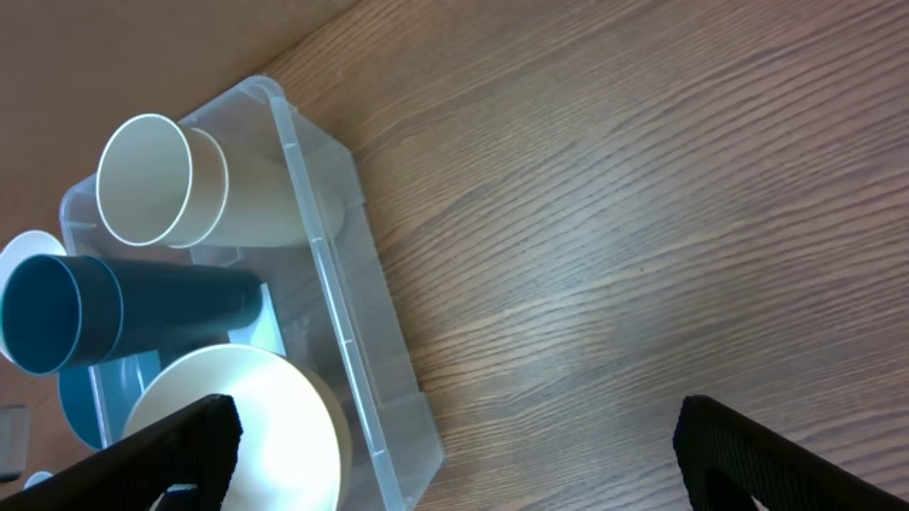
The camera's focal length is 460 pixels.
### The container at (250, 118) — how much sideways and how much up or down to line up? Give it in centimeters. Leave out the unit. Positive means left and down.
[+17.7, -1.2]

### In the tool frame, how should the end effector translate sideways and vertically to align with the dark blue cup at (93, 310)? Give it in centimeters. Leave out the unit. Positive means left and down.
[+26.1, +10.4]

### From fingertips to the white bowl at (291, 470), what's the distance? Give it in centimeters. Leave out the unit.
32.7

